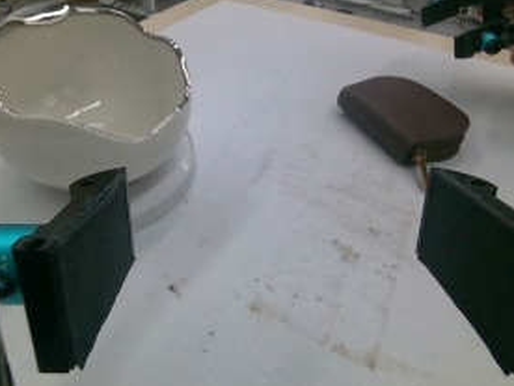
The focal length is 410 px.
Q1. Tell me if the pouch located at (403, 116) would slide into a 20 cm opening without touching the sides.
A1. Yep

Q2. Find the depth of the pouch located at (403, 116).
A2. 35 cm

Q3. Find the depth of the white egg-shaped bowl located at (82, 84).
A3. 31 cm

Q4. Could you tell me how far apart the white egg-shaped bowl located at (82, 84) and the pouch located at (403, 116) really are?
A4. 27 cm

